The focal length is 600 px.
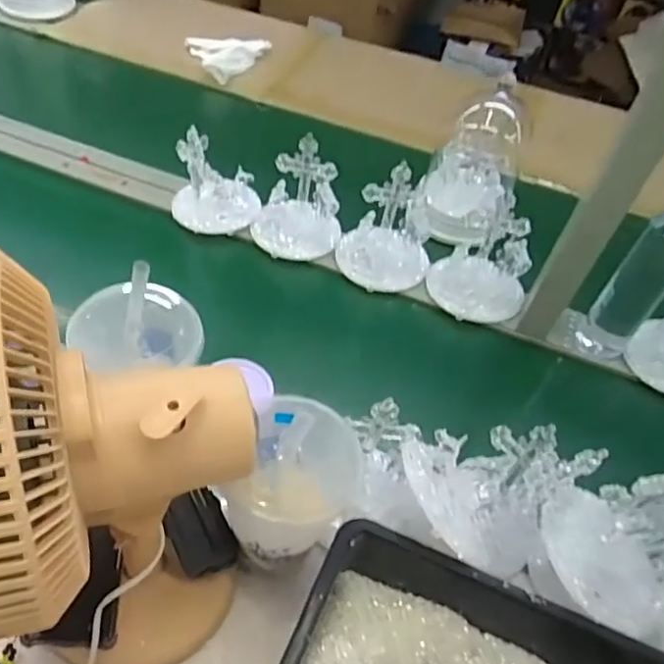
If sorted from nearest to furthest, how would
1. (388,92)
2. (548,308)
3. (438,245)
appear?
(548,308), (438,245), (388,92)

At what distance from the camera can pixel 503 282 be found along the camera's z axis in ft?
2.88

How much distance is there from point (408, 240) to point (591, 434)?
0.38m

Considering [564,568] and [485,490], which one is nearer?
[564,568]

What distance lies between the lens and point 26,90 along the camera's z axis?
1434 mm

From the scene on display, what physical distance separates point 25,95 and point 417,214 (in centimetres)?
107.7

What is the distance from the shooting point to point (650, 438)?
0.82 metres

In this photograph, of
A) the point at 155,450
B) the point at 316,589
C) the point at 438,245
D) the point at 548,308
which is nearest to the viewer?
the point at 155,450

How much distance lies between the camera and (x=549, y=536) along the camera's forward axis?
19.66 inches

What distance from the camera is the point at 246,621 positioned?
1.663 ft

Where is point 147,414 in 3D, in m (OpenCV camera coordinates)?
(-0.106, 0.048, 0.330)

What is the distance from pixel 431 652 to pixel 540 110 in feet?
3.46

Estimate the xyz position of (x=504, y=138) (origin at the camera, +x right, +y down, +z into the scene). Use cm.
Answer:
(22.9, -25.4, 92.5)

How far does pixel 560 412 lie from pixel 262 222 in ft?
1.70

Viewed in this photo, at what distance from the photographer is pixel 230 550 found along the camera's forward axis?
19.68 inches

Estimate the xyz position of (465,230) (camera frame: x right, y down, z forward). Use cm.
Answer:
(17.2, -12.6, 86.8)

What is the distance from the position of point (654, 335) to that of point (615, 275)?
102 mm

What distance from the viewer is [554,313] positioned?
0.82 m

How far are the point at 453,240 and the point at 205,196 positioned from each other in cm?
35.4

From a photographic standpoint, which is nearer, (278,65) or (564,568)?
(564,568)

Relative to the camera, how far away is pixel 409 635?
0.50 meters

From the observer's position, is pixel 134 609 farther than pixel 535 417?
No

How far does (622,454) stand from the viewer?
34.17 inches
